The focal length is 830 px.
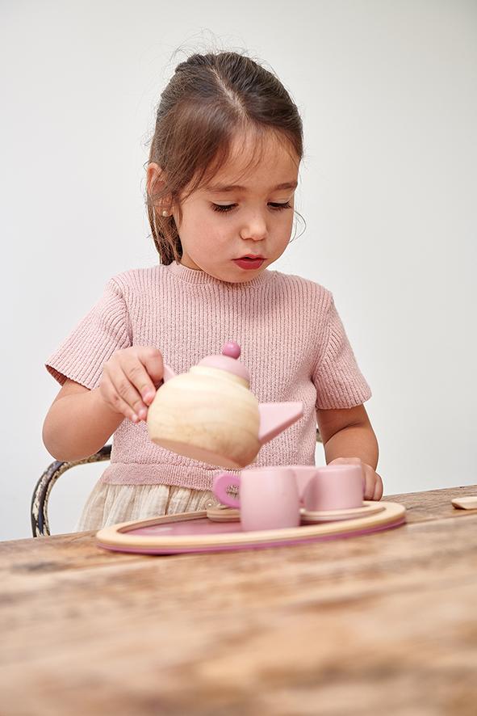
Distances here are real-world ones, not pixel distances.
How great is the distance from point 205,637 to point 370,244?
2.47 m

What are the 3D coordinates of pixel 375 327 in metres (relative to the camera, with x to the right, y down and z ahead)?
(0.45, -0.10, 2.70)

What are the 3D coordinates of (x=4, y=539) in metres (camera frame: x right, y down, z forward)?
(-0.64, 0.50, 2.27)

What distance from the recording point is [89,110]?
244 centimetres

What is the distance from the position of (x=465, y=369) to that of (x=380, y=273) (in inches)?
17.8

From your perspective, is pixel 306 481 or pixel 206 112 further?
pixel 206 112

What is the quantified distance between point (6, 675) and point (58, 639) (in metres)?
0.04

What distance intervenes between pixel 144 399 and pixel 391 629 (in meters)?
0.40

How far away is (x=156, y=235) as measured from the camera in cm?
124

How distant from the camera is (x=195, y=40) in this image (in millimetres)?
2576

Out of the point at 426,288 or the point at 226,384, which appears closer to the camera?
the point at 226,384

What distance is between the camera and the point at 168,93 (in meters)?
1.16

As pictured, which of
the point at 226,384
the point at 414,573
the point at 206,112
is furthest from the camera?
the point at 206,112

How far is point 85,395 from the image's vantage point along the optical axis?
961mm

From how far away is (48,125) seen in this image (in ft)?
7.86

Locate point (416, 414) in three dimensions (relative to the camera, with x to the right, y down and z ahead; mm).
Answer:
(585, 185, 2734)

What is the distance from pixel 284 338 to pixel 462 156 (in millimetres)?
1935

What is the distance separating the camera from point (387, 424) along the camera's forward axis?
2688 millimetres

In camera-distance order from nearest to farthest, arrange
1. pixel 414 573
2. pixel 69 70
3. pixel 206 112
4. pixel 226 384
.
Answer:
pixel 414 573, pixel 226 384, pixel 206 112, pixel 69 70

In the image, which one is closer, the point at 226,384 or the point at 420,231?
the point at 226,384

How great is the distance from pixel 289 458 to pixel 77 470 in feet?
4.68

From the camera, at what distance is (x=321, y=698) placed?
0.26 metres

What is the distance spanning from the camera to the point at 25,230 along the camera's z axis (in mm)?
2373
